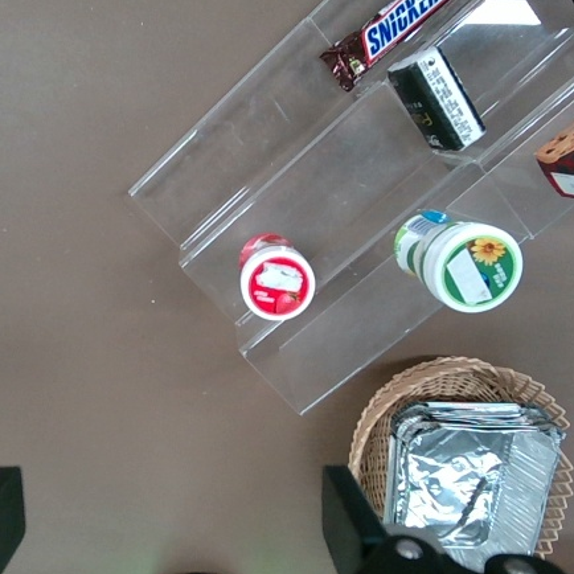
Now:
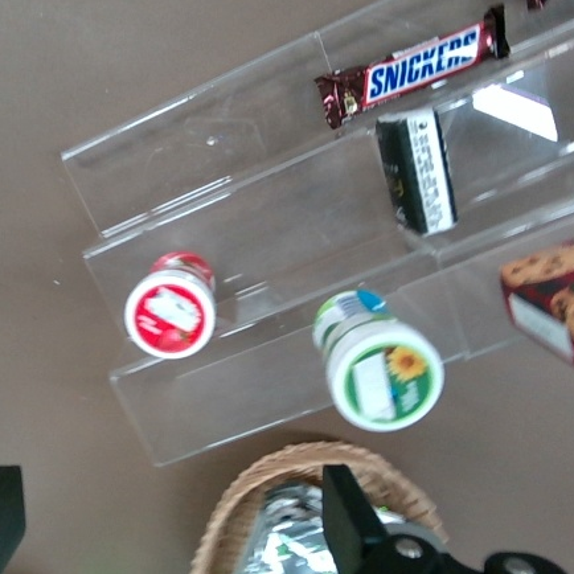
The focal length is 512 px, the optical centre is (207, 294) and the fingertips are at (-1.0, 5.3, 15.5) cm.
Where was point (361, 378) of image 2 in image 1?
[456, 273]
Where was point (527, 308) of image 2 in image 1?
[569, 178]
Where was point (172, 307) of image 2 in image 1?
[278, 276]
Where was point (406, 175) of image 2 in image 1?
[430, 106]
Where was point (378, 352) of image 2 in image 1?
[463, 248]
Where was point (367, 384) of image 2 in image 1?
[461, 276]
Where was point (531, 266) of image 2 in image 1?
[561, 142]
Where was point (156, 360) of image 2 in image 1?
[277, 324]
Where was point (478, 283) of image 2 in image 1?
[519, 174]
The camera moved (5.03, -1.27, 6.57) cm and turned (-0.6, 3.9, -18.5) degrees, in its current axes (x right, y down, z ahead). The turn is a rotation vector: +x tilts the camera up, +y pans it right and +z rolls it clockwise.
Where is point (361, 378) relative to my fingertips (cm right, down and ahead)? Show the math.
Match in image 1: (456, 273)
Lens distortion: small
With the camera's turn undone = (456, 273) rotated by (0.6, -3.9, 18.5) degrees = (410, 341)
Parallax in x = 410 − 361 = 49 px
Pixels from centre = 410 − 207 = 203 px
Depth = (focal length × move right − pixels from centre × move ahead) / parallax = (512 × 5.03 − 203 × 6.57) / 49 = (2575.36 − 1333.71) / 49 = 1241.65 / 49 = 25.3 cm
Right of the camera = (x − centre x) × depth / focal length = (361 − 207) × 25.3 / 512 = 7.6 cm
Down from the camera = (y − centre y) × depth / focal length = (378 − 294) × 25.3 / 512 = 4.2 cm
Offset = (right, down, depth) − fingertips = (7.6, 4.2, 25.3) − (-1.0, 5.3, 15.5) = (8.6, -1.1, 9.8) cm
If I closed now, would that point be between the fingertips? no
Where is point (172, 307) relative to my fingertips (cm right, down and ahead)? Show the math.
Match in image 1: (278, 276)
Lens distortion: small
With the camera's turn undone = (278, 276) rotated by (0.6, -3.9, 18.5) degrees = (246, 289)
Parallax in x = 246 − 172 = 74 px
Pixels from centre = 246 − 207 = 39 px
Depth = (focal length × move right − pixels from centre × move ahead) / parallax = (512 × 5.03 − 39 × 6.57) / 74 = (2575.36 − 256.23) / 74 = 2319.13 / 74 = 31.3 cm
Right of the camera = (x − centre x) × depth / focal length = (172 − 207) × 31.3 / 512 = -2.1 cm
Down from the camera = (y − centre y) × depth / focal length = (307 − 294) × 31.3 / 512 = 0.8 cm
Offset = (right, down, depth) − fingertips = (-2.1, 0.8, 31.3) − (-1.0, 5.3, 15.5) = (-1.1, -4.5, 15.8) cm
If I closed now, would that point be between the fingertips? no
